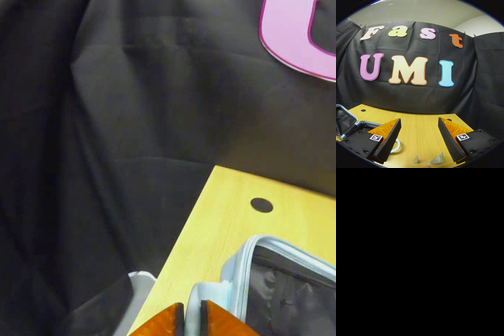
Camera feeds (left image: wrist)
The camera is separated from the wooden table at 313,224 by 40.9 centimetres.
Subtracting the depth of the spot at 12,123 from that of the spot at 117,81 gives 15.9 centimetres.
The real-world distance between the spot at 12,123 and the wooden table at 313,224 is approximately 65.0 centimetres.
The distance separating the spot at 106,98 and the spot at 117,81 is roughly 5.3 centimetres.
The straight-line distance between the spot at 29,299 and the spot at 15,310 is 5.4 centimetres.
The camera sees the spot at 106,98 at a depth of 54.8 centimetres.
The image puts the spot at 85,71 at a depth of 50.9 centimetres.
